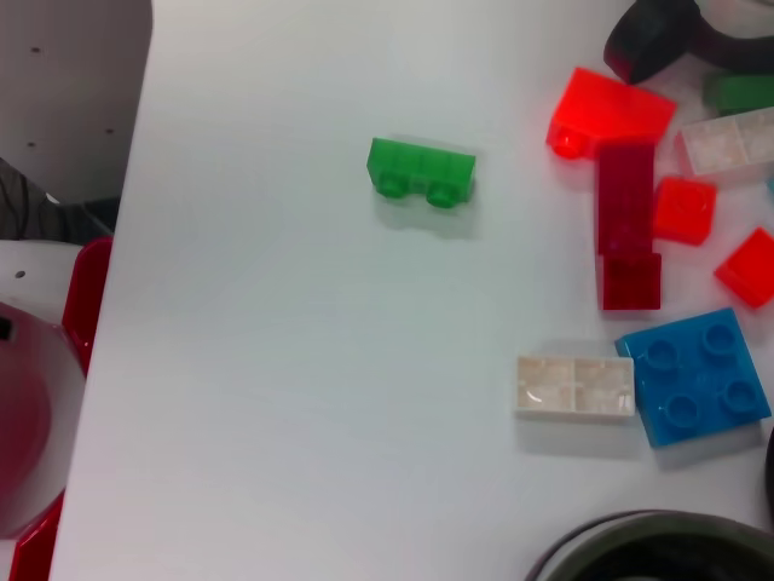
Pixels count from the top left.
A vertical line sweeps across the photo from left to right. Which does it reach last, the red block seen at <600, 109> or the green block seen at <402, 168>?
the red block

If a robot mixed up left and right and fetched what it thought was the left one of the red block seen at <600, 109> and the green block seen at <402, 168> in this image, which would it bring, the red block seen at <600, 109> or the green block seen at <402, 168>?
the red block

